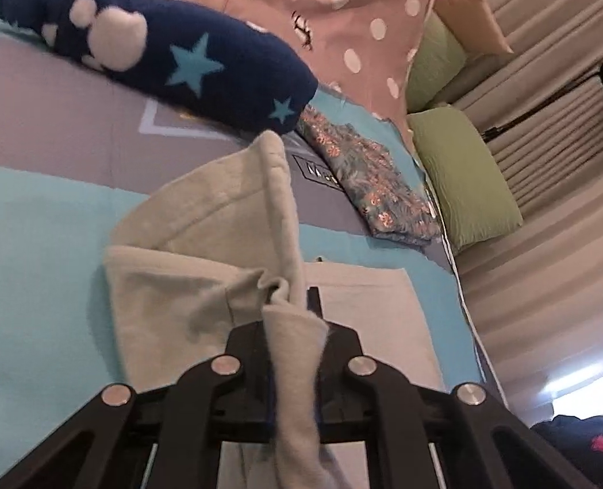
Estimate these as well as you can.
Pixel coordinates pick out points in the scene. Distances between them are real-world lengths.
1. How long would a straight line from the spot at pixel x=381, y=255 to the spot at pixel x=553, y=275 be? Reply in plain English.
My estimate is 1107 mm.
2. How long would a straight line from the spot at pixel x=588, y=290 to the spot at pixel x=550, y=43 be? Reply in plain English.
My estimate is 1019 mm.
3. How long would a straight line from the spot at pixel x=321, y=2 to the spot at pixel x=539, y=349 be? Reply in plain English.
My estimate is 1393 mm.
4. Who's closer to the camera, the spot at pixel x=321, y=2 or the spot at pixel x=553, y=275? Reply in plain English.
Pretty sure it's the spot at pixel x=321, y=2.
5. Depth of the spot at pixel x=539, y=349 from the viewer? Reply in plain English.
1099 mm or so.
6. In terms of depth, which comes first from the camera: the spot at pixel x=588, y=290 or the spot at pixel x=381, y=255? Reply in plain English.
The spot at pixel x=381, y=255, it seems.
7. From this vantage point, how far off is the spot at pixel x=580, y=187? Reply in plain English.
I'd say 1025 mm.
